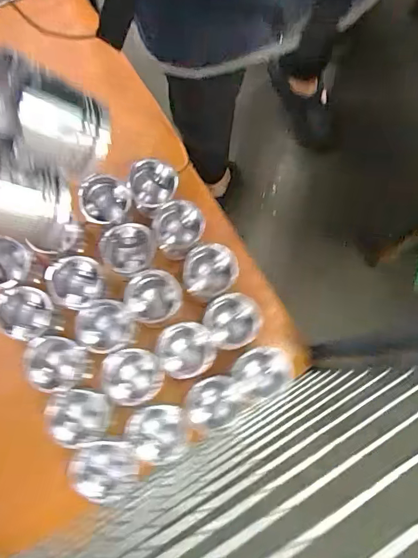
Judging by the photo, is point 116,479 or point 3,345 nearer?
point 116,479

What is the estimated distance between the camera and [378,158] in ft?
3.804

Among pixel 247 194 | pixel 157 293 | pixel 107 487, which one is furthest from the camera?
pixel 247 194

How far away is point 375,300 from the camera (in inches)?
44.52

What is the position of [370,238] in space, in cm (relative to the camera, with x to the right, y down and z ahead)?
(44.4, -11.0, 115.9)

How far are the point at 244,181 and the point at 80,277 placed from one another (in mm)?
555

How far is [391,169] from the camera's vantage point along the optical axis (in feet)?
3.788

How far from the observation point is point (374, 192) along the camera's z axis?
116.5 centimetres

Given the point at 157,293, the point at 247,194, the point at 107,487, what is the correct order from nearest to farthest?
the point at 107,487 < the point at 157,293 < the point at 247,194

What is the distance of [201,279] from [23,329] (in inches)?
12.14

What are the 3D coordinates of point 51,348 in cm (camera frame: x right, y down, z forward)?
(-26.5, 11.6, 71.2)

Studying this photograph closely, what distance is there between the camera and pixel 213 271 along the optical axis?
0.764 meters

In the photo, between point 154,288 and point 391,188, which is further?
point 391,188

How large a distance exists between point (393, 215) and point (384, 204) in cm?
3.9

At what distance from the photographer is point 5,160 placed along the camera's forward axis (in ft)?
1.357

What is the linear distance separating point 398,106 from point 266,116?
35.9cm

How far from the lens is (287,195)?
116.5 cm

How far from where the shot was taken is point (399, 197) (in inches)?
45.16

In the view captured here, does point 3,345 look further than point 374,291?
No

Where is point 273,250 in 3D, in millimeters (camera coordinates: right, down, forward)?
(174, -77, 1147)

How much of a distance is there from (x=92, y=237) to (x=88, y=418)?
32.2 centimetres

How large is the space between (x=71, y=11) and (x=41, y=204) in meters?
0.696

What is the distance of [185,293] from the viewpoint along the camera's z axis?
0.766 m
